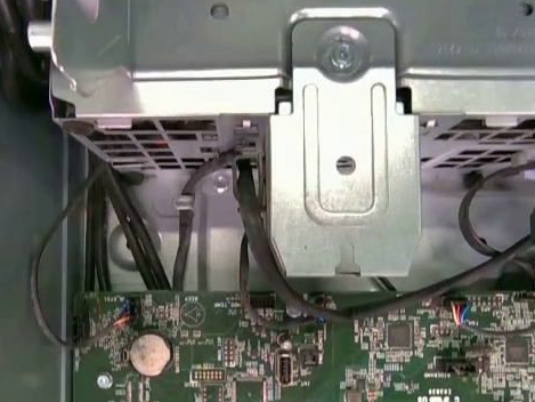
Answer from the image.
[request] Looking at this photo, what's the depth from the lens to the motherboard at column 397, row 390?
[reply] Roughly 223mm
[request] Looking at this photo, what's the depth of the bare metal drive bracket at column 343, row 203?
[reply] Roughly 146mm
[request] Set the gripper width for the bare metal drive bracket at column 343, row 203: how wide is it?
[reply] Roughly 48mm
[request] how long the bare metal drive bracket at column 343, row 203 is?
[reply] Roughly 86mm
